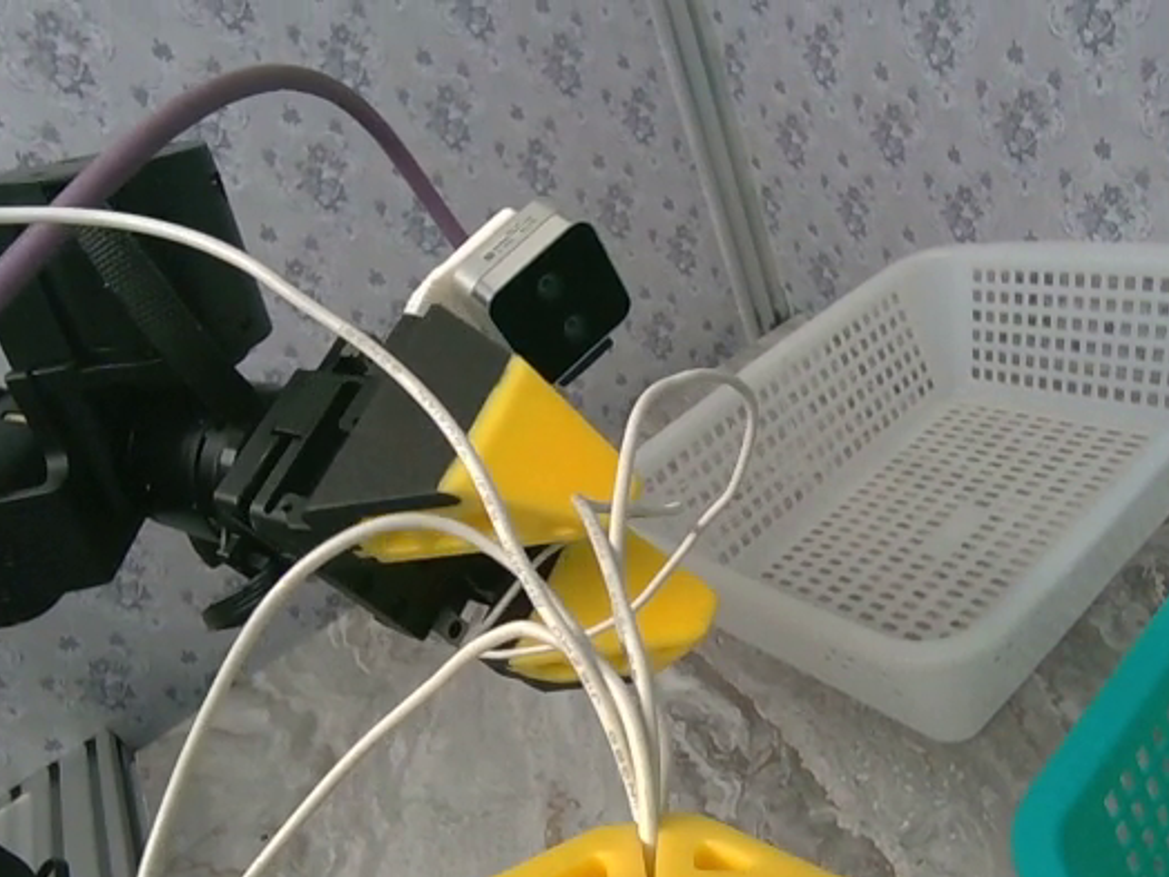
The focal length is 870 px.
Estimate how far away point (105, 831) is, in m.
0.590
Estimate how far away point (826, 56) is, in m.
0.690
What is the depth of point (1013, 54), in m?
0.570
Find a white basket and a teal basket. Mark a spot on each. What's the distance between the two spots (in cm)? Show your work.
White basket: pixel (996, 418), depth ~ 60.2 cm
Teal basket: pixel (1138, 846), depth ~ 28.5 cm
Gap in the image plane ~ 20.2 cm
Depth gap = 60.2 - 28.5 = 31.7 cm
Distance = sqrt(gap in the image plane**2 + depth gap**2) = sqrt(20.2**2 + 31.7**2) = 37.6 cm
